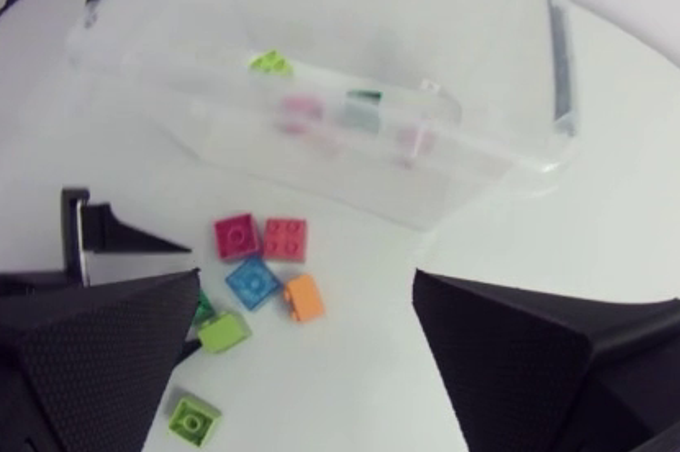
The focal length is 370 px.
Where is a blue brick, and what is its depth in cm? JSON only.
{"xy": [254, 284], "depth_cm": 27.2}
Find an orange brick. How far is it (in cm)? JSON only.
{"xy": [302, 298], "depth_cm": 25.3}
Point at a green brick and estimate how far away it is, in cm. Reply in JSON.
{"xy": [197, 416], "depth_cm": 23.5}
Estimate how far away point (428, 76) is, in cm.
32.8
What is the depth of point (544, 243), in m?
0.279
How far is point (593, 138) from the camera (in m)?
0.312
